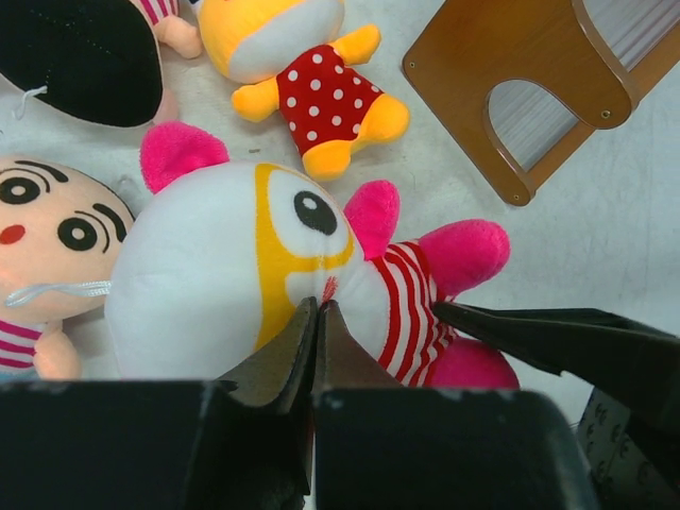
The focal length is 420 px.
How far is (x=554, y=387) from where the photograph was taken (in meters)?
0.442

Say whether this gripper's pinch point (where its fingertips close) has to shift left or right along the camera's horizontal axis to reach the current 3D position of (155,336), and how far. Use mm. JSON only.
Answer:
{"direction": "left", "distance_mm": 56}

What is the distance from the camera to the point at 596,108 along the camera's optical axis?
0.290m

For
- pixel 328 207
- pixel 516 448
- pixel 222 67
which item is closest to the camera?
pixel 516 448

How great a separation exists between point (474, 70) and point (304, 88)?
0.143 metres

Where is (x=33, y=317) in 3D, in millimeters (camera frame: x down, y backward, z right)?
(37, -265, -195)

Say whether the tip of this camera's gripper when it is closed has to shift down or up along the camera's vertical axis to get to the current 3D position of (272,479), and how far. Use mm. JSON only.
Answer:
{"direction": "down", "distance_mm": 16}

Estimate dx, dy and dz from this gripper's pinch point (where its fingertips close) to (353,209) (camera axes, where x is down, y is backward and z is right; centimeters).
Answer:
(-4.0, -4.4, 1.2)

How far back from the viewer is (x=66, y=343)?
0.292 meters

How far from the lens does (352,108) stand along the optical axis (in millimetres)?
343

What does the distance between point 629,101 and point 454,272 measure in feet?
0.613

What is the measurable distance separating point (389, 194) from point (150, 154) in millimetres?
100

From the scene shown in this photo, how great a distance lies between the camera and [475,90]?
0.362 m

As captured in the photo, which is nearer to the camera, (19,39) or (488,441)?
(488,441)

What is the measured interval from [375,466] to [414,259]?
17.7 centimetres

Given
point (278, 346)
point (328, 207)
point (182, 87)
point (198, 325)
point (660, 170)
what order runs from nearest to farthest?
point (278, 346), point (198, 325), point (328, 207), point (182, 87), point (660, 170)

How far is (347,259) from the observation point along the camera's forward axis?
0.156 meters

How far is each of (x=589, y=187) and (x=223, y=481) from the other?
53.0 centimetres

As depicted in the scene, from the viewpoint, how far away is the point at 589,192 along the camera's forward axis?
46.9 centimetres

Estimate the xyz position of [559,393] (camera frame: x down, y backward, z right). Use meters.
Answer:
(0.143, -0.443, 0.237)

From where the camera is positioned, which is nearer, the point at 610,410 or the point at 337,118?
the point at 610,410

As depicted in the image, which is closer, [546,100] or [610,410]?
[610,410]

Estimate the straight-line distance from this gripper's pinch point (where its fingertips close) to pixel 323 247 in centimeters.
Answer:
2.2

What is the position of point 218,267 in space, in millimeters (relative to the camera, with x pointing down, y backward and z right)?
(3, -142, -41)

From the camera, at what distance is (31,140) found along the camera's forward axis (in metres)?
0.337

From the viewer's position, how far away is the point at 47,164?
0.915 ft

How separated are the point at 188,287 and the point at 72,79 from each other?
0.220 meters
